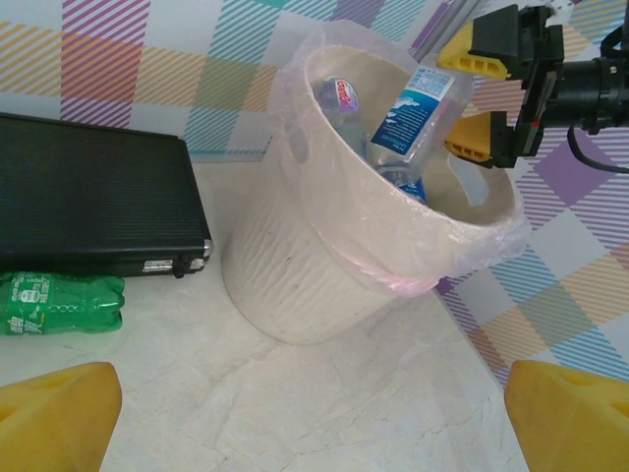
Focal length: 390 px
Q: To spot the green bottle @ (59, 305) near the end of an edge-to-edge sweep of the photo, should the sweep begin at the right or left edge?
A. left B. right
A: B
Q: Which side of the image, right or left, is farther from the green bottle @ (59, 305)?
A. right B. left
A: A
